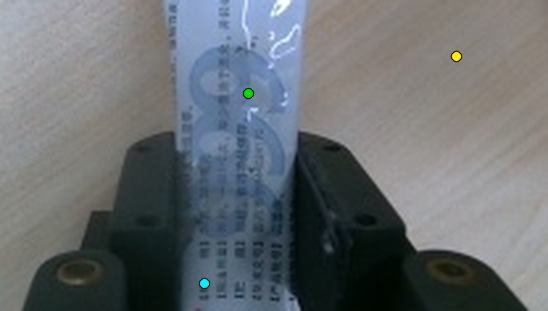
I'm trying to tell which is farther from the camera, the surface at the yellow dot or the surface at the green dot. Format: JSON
{"value": "surface at the yellow dot"}
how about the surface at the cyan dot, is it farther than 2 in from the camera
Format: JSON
{"value": true}
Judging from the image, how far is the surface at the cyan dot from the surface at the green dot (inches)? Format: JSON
{"value_in": 1.3}
